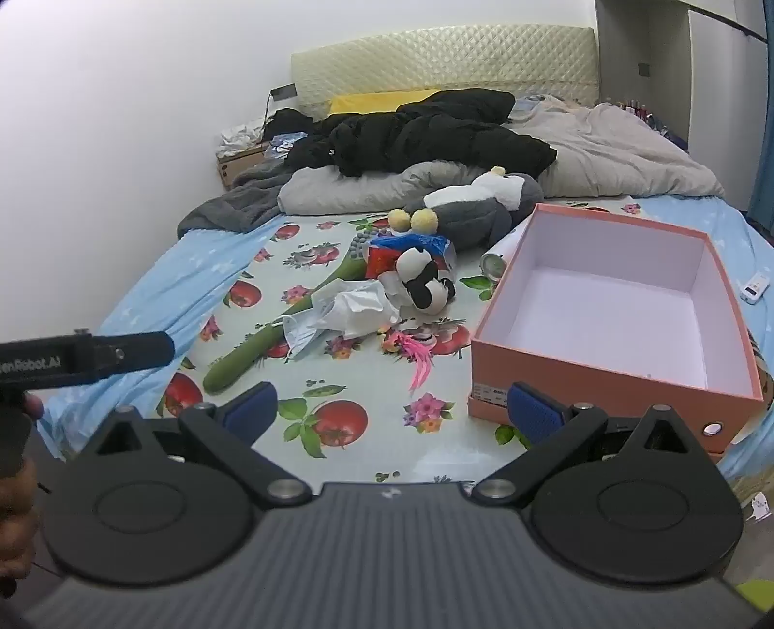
Looking at the frame, which way is the black jacket at column 455, row 125 from the small panda plush at column 431, row 293, up or down? -> up
Camera directions only: what left/right, up/down and forward/back move takes the orange box at column 617, row 313 to the small panda plush at column 431, row 293? In m, please. Roughly is fine. -> left 0.29 m / up 0.03 m / forward 0.05 m
With the orange box at column 617, row 313 as the goal, is the required motion of the black jacket at column 455, row 125 to the left or to the right in the image? -> right
With respect to the camera, is the black jacket at column 455, row 125 moved farther or closer when it's brought to the orange box at column 617, row 313? -> closer
